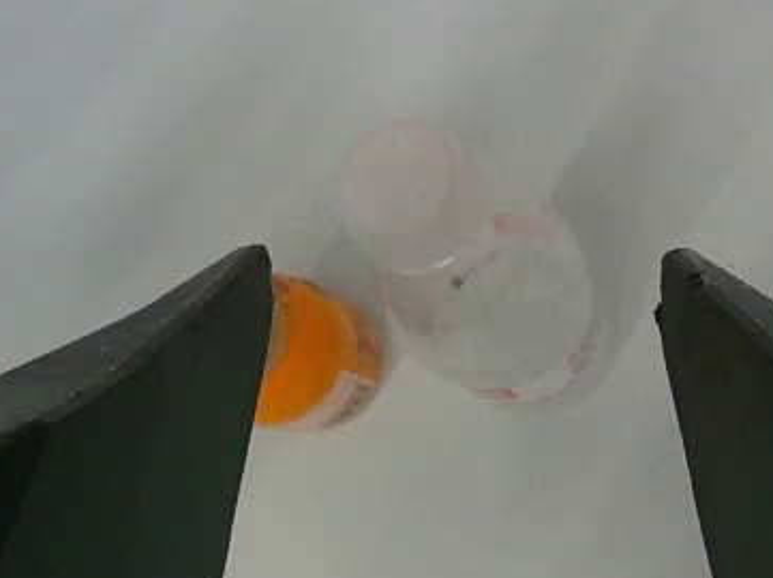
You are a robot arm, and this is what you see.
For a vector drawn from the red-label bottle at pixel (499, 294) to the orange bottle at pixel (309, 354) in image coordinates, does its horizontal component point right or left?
left

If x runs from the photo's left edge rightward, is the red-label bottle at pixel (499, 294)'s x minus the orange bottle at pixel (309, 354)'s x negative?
no

